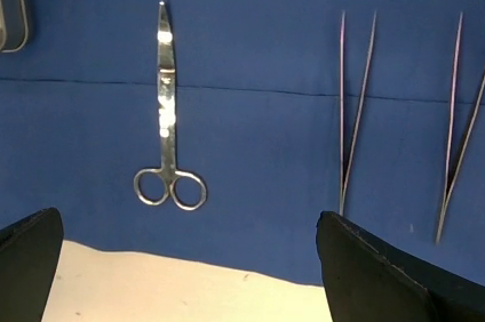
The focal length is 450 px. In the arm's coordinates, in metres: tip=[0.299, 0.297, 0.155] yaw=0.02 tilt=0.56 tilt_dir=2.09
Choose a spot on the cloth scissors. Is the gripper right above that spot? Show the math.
Cloth scissors: pixel (168, 174)
Going straight down, the gripper lands at: (263, 114)
Gap right in the picture ≈ -0.062 m
Gap up in the picture ≈ -0.047 m
Picture right, in the arm's axes = (cos(yaw), sin(yaw)) = (cos(0.02), sin(0.02)) = (1.000, 0.020)
Picture up, in the arm's axes = (-sin(yaw), cos(yaw)) = (-0.020, 1.000)
Move = gap right × picture right + gap up × picture up = -0.062 × (1.000, 0.020) + (-0.047) × (-0.020, 1.000) = (-0.061, -0.048) m
Goal = tip + move = (0.299, 0.297) + (-0.061, -0.048) = (0.238, 0.249) m
Distance to move = √((-0.061)² + (-0.048)²) = 0.078 m
Lined up (within 0.02 m)? 0.078 ≥ 0.02, so no
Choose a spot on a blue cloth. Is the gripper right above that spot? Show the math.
Blue cloth: pixel (52, 122)
Going straight down, the gripper lands at: (263, 114)
Gap right in the picture ≈ -0.148 m
Gap up in the picture ≈ -0.017 m
Picture right, in the arm's axes = (cos(yaw), sin(yaw)) = (cos(0.02), sin(0.02)) = (1.000, 0.020)
Picture up, in the arm's axes = (-sin(yaw), cos(yaw)) = (-0.020, 1.000)
Move = gap right × picture right + gap up × picture up = -0.148 × (1.000, 0.020) + (-0.017) × (-0.020, 1.000) = (-0.148, -0.020) m
Goal = tip + move = (0.299, 0.297) + (-0.148, -0.020) = (0.151, 0.277) m
Distance to move = √((-0.148)² + (-0.020)²) = 0.149 m
Lined up (within 0.02 m)? 0.149 ≥ 0.02, so no
